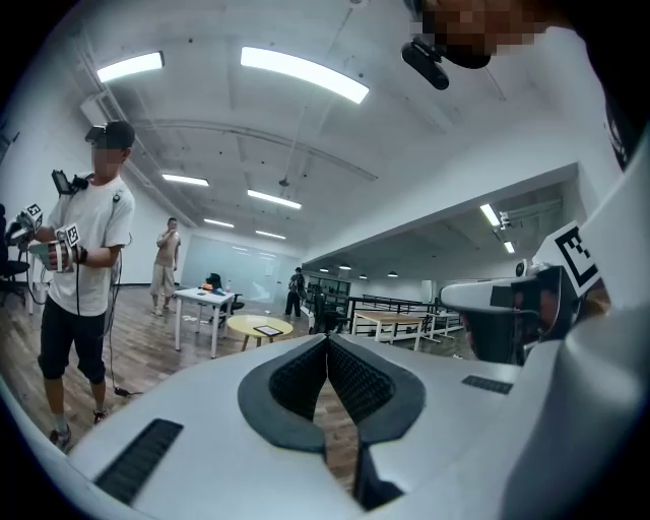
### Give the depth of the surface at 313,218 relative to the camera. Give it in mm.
6017 mm

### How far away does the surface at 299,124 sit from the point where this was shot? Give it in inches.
72.7 in

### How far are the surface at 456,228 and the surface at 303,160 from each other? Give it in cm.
489.1 cm

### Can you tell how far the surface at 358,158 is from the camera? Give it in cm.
256.7 cm

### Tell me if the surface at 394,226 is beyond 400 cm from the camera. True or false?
false

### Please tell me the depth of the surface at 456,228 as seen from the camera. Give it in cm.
398.3 cm

